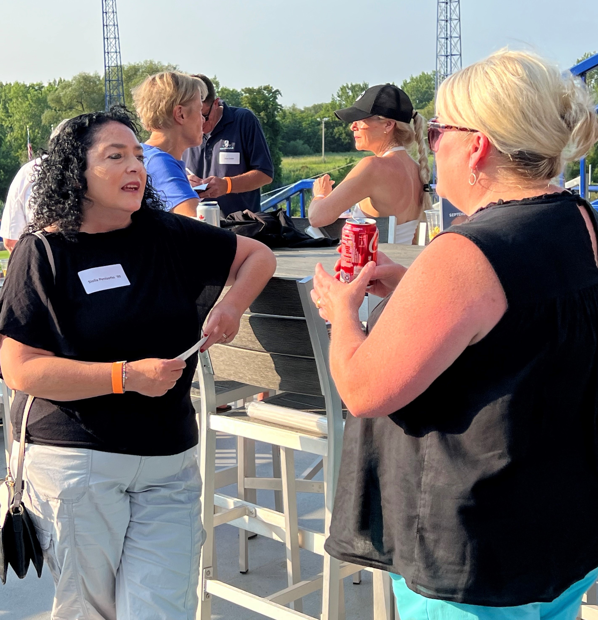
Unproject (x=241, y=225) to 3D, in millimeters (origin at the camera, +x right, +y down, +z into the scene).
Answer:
(-210, -310, 2693)

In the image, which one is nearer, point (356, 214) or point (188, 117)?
point (188, 117)

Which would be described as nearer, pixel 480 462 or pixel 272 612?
pixel 480 462

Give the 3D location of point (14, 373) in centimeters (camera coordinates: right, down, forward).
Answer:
(-67, 15, 172)

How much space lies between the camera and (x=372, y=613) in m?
2.72

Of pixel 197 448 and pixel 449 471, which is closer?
pixel 449 471

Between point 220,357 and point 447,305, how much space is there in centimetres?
121

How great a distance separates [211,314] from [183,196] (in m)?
1.11

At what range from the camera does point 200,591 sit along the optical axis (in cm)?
229

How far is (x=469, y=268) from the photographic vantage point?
1067 millimetres

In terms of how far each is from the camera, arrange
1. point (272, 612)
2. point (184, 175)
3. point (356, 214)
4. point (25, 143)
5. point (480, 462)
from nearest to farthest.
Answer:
point (480, 462)
point (272, 612)
point (184, 175)
point (356, 214)
point (25, 143)

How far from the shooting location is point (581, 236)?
3.89 ft

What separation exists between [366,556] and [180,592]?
32.2 inches

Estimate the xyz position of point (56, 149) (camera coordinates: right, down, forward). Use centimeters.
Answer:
(-63, -41, 189)

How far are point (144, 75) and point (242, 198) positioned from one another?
6491 cm

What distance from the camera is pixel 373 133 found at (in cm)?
374

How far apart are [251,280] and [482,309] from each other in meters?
1.01

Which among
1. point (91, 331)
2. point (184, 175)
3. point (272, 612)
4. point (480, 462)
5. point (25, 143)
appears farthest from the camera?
point (25, 143)

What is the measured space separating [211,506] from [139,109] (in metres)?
1.72

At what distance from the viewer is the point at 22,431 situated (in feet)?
5.99

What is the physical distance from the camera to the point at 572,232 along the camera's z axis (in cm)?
117

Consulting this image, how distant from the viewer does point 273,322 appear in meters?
2.03

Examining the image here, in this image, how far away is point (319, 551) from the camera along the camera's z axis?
7.55ft
